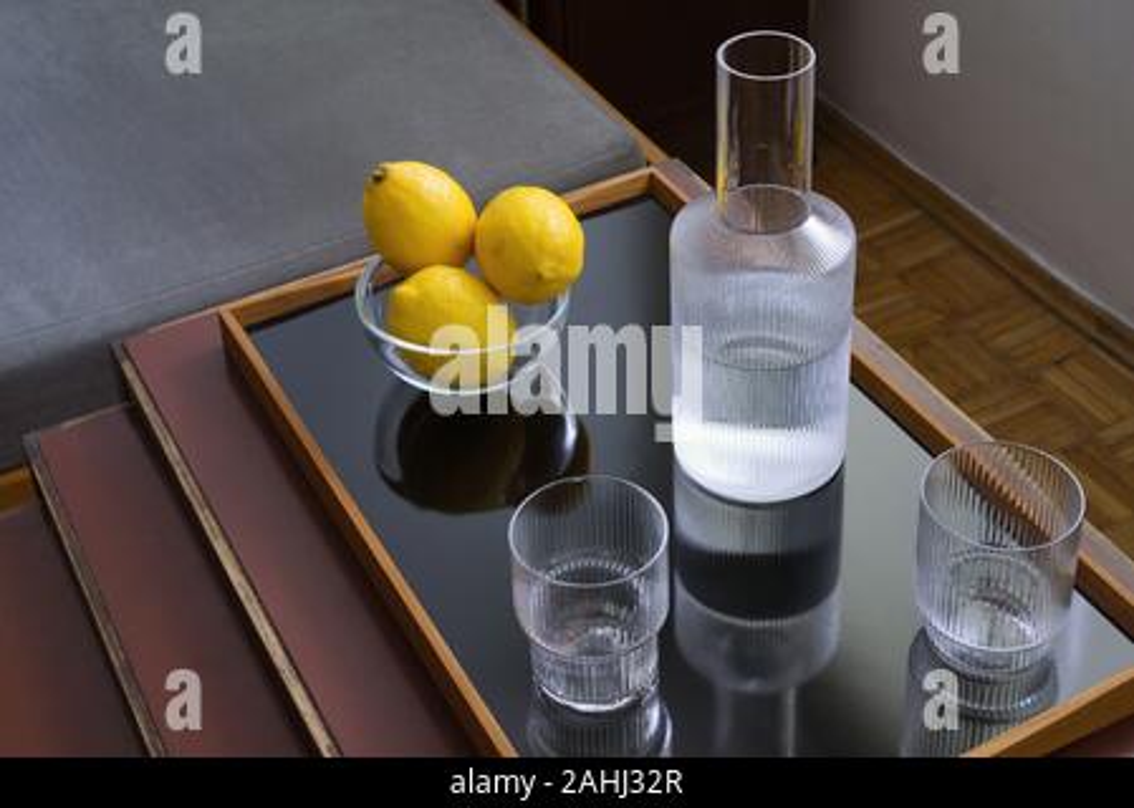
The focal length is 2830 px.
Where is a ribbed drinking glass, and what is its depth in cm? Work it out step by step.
Position in the image: (592, 589)
Endpoints: (584, 478), (597, 710)
Size in pixels = sqrt((597 - 584)^2 + (710 - 478)^2) = 232 px
Physical size: about 11.2 cm
Distance from the camera = focal length * physical size / size in pixels = 2830 * 11.2 / 232 = 136.6 cm
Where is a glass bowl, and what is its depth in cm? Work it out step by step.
Position in the image: (397, 349)
Endpoints: (359, 319), (556, 342)
Size in pixels = sqrt((556 - 359)^2 + (342 - 319)^2) = 198 px
Physical size: about 10.9 cm
Distance from the camera = focal length * physical size / size in pixels = 2830 * 10.9 / 198 = 155.8 cm
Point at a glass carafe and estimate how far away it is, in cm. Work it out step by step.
Position in the image: (761, 294)
Endpoints: (761, 501), (766, 31)
Size in pixels = sqrt((766 - 761)^2 + (501 - 31)^2) = 470 px
Physical size: about 23.9 cm
Distance from the camera = focal length * physical size / size in pixels = 2830 * 23.9 / 470 = 143.9 cm
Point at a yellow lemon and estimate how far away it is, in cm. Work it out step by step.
Position in the image: (453, 326)
Endpoints: (397, 284), (506, 372)
Size in pixels = sqrt((506 - 397)^2 + (372 - 284)^2) = 140 px
Physical size: about 7.4 cm
Distance from the camera = focal length * physical size / size in pixels = 2830 * 7.4 / 140 = 149.6 cm
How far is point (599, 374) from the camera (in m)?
1.58
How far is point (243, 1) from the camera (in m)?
2.04
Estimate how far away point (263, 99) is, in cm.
192.5
